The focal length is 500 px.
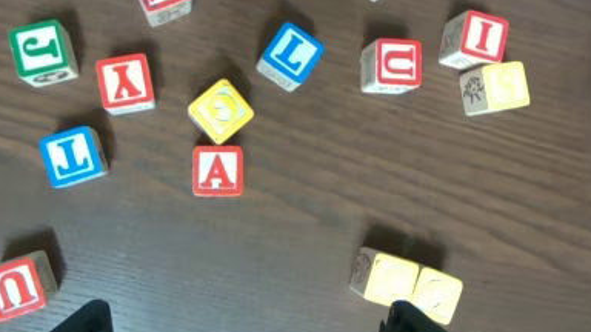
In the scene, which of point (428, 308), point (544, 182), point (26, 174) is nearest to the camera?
point (26, 174)

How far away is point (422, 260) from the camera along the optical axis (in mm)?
361

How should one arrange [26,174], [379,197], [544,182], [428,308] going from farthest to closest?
[544,182] > [379,197] > [428,308] > [26,174]

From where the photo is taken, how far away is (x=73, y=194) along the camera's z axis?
0.31 meters

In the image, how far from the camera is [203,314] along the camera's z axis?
1.073ft

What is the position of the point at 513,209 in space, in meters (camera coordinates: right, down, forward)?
(0.155, 0.031, 0.377)

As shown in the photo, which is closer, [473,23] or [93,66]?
[93,66]

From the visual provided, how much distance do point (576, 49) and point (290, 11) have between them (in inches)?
8.57

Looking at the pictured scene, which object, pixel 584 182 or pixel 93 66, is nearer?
pixel 93 66

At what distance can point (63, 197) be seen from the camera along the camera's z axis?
0.31 meters

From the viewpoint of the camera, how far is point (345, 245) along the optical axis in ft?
1.15

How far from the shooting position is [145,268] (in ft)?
1.05

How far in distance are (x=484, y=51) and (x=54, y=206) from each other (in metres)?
0.30

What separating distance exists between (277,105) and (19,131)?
170mm

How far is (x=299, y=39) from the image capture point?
31.3 centimetres

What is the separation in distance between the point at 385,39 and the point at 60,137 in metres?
0.21

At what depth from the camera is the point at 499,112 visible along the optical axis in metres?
0.38

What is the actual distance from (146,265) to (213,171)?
0.08 m

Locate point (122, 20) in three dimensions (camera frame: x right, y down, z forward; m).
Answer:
(-0.115, -0.096, 0.319)

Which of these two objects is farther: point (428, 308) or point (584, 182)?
point (584, 182)

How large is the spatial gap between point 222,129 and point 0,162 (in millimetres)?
144

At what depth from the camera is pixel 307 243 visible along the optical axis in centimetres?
34.3

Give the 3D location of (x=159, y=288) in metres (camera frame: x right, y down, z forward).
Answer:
(-0.089, 0.080, 0.321)
